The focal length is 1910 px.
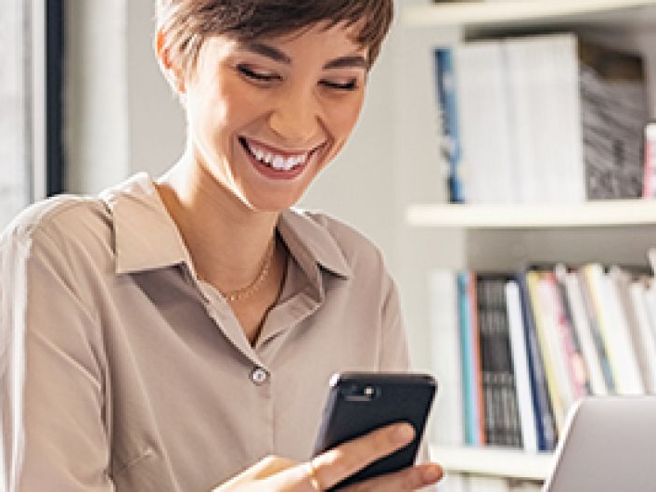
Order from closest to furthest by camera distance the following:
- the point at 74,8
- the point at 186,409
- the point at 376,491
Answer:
the point at 376,491, the point at 186,409, the point at 74,8

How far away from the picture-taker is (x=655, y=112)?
11.6 ft

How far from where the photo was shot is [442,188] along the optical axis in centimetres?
366

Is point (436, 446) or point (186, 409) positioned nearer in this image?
point (186, 409)

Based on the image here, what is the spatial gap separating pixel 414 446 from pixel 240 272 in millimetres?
527

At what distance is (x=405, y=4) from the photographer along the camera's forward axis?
3.71m

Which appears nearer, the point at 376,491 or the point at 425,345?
the point at 376,491

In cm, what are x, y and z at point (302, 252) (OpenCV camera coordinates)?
(-3, 1, 225)

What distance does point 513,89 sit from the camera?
3.43m

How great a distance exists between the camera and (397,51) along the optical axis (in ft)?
12.2

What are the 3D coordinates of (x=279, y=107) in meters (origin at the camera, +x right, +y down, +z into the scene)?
(-0.05, -0.14, 1.90)

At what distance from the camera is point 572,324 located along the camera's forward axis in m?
3.31

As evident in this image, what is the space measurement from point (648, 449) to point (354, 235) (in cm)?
82

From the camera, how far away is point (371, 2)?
78.4 inches

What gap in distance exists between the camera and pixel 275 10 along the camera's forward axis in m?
1.89

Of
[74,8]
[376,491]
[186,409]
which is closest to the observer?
[376,491]

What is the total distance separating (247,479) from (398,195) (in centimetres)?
208

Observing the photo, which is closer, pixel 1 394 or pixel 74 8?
pixel 1 394

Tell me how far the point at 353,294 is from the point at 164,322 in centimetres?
37

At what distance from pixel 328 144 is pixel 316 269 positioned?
26 cm

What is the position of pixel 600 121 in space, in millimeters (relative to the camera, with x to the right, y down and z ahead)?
(483, -221, 3391)

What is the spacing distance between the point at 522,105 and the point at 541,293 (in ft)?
1.12

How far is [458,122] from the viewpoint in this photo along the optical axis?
3.47 meters
